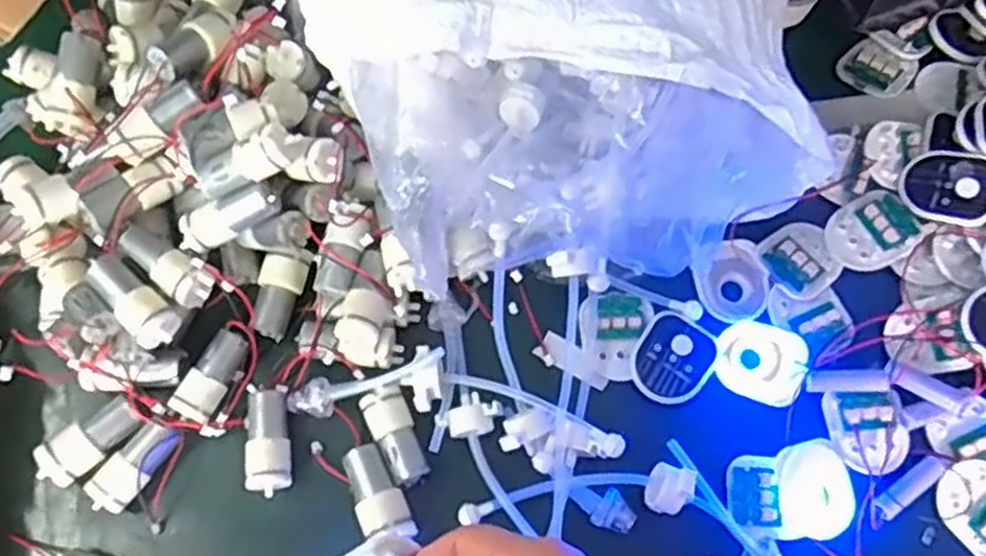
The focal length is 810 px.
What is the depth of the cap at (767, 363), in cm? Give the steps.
Edge pixels: (717, 340), (808, 370)
Real span ≈ 6.2 cm
Span in the image = sqrt((808 - 717)^2 + (370 - 340)^2) = 96 px
Distance from the camera = focal length * real span / span in the image = 810 * 6.2 / 96 = 52.3 cm
